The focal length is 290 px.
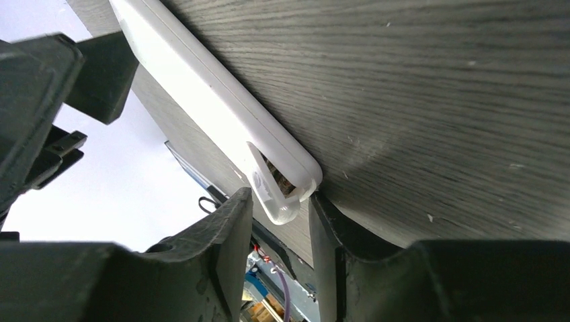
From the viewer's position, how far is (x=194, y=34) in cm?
13.7

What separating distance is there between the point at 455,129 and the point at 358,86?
2.6 centimetres

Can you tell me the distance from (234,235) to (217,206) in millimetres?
371

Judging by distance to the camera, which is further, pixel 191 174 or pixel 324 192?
pixel 191 174

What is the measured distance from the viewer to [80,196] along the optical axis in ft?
1.806

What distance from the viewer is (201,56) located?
0.129m

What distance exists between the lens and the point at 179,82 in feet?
0.493

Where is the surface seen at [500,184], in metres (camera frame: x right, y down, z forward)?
(0.047, 0.005, 0.063)

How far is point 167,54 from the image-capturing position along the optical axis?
0.137 metres

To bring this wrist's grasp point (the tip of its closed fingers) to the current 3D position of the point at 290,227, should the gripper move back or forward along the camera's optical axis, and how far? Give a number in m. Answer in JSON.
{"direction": "forward", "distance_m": 0.095}

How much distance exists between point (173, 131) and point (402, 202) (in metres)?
0.371

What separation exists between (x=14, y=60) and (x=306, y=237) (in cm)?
19.2

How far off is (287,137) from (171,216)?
632 millimetres

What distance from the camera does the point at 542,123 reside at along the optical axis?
1.95 inches

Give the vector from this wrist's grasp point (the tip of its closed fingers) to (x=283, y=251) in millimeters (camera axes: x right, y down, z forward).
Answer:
(0, 86, 185)

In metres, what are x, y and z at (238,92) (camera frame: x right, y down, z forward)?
(-0.021, -0.030, 0.127)

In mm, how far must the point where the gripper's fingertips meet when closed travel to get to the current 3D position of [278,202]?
25

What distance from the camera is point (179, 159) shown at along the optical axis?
57.7 centimetres

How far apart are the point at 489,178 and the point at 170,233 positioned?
0.724 m

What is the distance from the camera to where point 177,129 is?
1.197 ft

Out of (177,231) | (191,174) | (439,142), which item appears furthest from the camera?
(177,231)

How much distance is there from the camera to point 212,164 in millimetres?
328

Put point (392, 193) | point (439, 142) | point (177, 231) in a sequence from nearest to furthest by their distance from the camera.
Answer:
point (439, 142) < point (392, 193) < point (177, 231)

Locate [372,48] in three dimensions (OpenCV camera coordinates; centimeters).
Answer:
(2.0, -2.6, 6.6)

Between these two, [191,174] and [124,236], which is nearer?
[191,174]

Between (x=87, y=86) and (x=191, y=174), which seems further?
(x=191, y=174)

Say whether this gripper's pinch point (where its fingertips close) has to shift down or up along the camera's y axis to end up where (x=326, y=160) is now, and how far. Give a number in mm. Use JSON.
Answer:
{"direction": "up", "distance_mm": 17}
